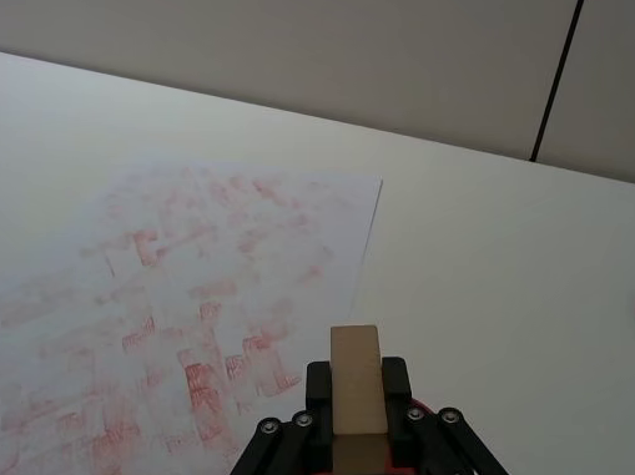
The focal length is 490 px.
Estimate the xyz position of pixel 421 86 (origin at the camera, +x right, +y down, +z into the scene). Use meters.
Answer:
(0.090, -0.131, 0.423)

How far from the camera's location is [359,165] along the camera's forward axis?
0.406 metres

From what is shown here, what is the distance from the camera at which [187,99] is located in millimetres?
505

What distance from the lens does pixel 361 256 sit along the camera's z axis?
0.314m

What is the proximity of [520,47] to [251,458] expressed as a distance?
363 mm

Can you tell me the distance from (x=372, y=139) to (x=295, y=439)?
1.113 ft

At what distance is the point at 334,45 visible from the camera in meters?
0.436

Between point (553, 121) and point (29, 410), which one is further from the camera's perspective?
point (553, 121)

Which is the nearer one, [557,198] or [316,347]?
[316,347]

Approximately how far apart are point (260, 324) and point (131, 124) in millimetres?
283

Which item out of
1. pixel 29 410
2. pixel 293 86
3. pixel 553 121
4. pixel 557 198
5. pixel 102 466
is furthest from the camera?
pixel 293 86

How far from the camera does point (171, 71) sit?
525 mm

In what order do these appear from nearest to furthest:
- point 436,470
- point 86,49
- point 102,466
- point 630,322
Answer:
point 436,470 → point 102,466 → point 630,322 → point 86,49

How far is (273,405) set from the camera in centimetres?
22.7

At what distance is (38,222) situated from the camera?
0.342 m

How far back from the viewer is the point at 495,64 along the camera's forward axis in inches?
15.26

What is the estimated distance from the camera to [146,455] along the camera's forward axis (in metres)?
0.208

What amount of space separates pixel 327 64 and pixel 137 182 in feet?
0.648

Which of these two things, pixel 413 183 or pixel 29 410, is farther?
pixel 413 183

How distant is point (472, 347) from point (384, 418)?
11.8 cm

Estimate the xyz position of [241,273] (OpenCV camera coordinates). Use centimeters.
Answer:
(-4.6, 2.2, 30.1)

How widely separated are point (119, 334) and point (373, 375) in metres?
0.158

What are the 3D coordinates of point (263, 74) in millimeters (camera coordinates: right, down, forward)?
(-52, -158, 482)
